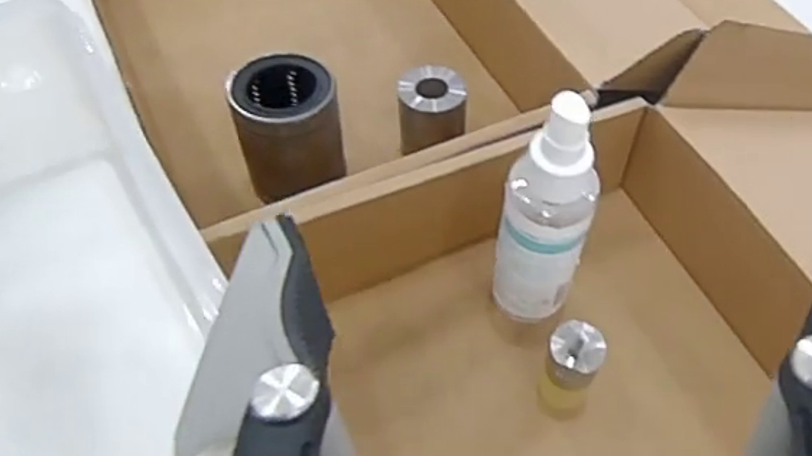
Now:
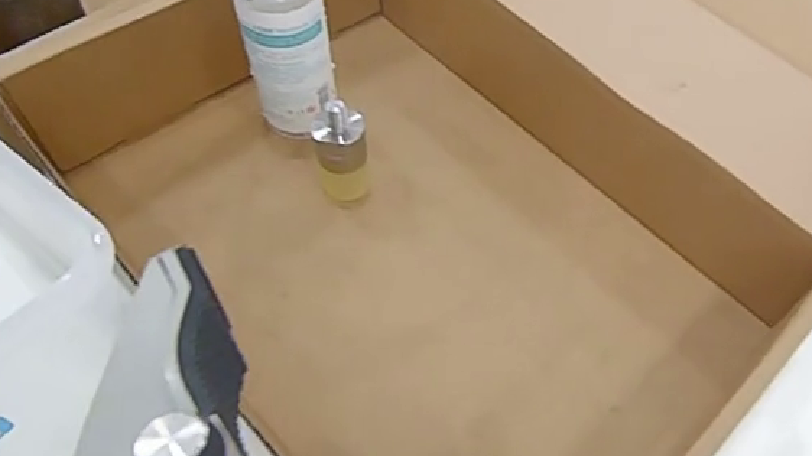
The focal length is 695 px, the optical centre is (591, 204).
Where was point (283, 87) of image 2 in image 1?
[526, 280]
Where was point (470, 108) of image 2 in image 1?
[698, 319]
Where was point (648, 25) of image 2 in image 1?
out of view
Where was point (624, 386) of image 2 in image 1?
out of view
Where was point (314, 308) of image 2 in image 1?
out of view
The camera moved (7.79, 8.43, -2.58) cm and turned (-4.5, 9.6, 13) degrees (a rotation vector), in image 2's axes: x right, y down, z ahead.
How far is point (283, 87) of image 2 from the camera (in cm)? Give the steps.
In image 1: (526, 280)
Lens distortion: small
Without the rotation = (526, 280) rotated by (4.5, -9.6, -13) degrees = (421, 253)
Parallax in y = 253 - 87 = 166 px
Pixels from centre = 253 - 204 = 49 px
Depth = (focal length * move down - pixels from centre * move ahead) / parallax = (695 * 8.43 - 49 * (-2.58)) / 166 = (5858.85 - (-126.42)) / 166 = 5985.27 / 166 = 36.1 cm
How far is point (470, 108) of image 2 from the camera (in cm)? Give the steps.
In image 1: (698, 319)
Lens distortion: small
Without the rotation = (698, 319) rotated by (4.5, -9.6, -13) degrees = (598, 249)
Parallax in y = 249 - 108 = 141 px
Pixels from centre = 249 - 204 = 45 px
Depth = (focal length * move down - pixels from centre * move ahead) / parallax = (695 * 8.43 - 45 * (-2.58)) / 141 = (5858.85 - (-116.1)) / 141 = 5974.95 / 141 = 42.4 cm
